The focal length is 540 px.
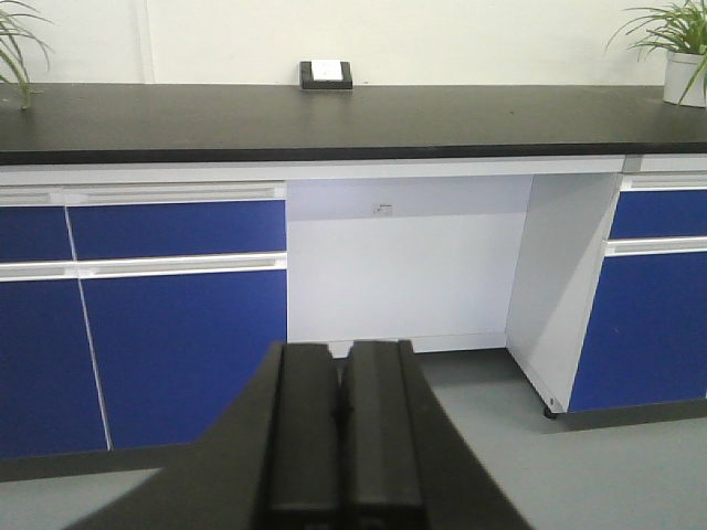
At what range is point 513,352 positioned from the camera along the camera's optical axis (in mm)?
1618

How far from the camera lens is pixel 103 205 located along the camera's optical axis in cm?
97.7

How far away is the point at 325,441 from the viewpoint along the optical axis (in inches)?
3.38

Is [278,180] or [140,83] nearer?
[278,180]

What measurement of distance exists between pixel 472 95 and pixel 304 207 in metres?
0.569

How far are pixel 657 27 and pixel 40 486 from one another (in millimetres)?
2106

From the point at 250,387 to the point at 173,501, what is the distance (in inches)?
1.27

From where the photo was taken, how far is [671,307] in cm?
126.3

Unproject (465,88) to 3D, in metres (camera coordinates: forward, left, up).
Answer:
(1.615, -0.375, 0.451)

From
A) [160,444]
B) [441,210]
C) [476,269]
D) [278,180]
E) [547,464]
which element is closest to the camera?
[278,180]

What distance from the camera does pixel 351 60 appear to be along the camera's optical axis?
1.607 meters

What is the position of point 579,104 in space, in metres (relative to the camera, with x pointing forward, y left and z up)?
(1.424, -0.626, 0.356)

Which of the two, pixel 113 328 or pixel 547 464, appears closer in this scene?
pixel 113 328

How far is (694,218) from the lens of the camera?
118.0 centimetres

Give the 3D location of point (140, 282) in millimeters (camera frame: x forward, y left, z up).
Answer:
(1042, 379, -79)

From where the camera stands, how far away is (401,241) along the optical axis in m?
1.483

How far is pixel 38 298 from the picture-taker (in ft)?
3.359

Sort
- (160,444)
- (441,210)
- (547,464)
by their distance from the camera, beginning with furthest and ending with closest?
(441,210) → (547,464) → (160,444)

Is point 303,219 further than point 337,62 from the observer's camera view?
No

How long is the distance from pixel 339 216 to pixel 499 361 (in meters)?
0.692

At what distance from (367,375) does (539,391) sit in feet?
5.010

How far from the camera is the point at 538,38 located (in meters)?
1.668

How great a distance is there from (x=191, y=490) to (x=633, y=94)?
1798 mm
